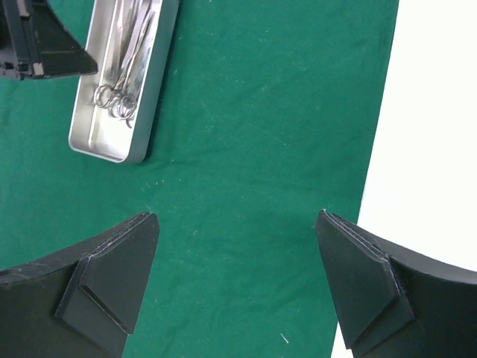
The small steel tray at (100, 136) on the left side of the tool? (Y/N)
Answer: Y
Estimate the left/right move needed to align the gripper with the cloth at (270, 98).
Answer: Right: 3.7 cm
How deep is the cloth at (270, 98) relative to the fingertips, in the gripper's pointing direction?
Answer: 16.8 cm
I'd like the distance from the camera to the small steel tray at (100, 136).
Answer: 35.5 cm
